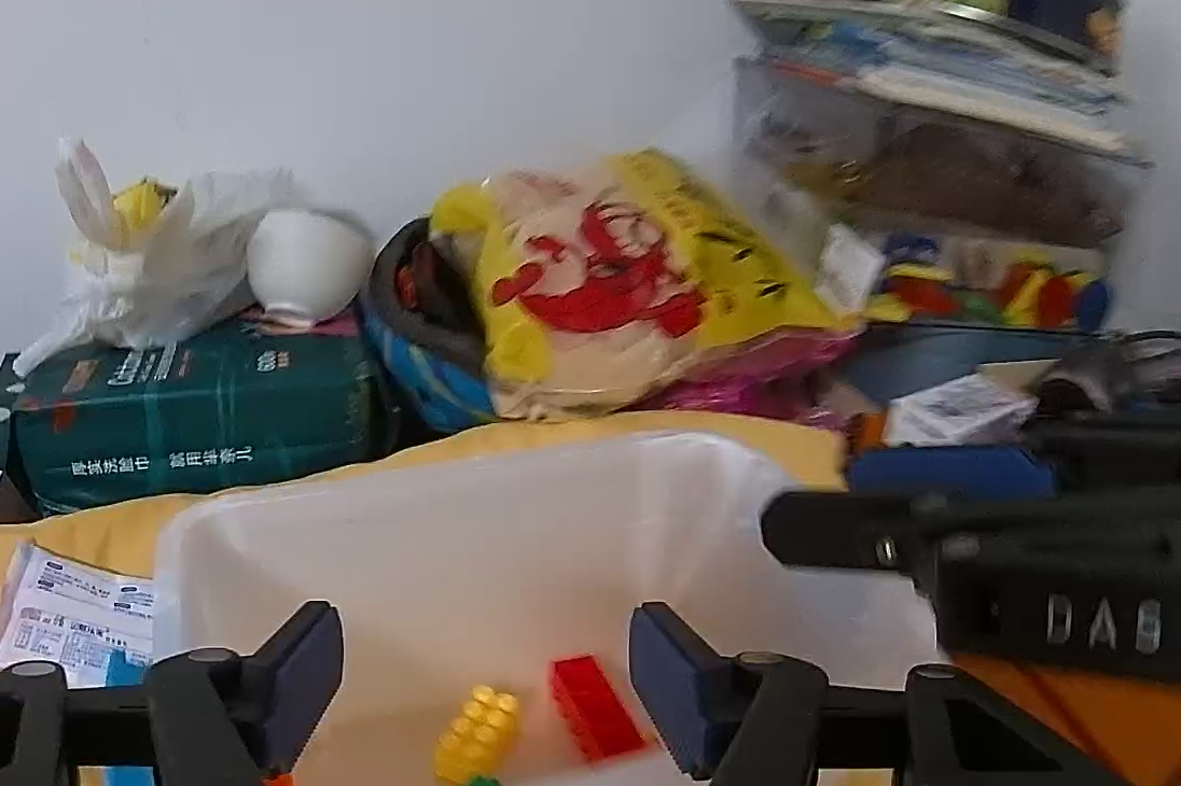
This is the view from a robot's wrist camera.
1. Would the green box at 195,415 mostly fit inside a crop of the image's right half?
no
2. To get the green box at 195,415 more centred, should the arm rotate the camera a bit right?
no
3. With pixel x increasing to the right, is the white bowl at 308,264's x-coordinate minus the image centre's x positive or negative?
negative
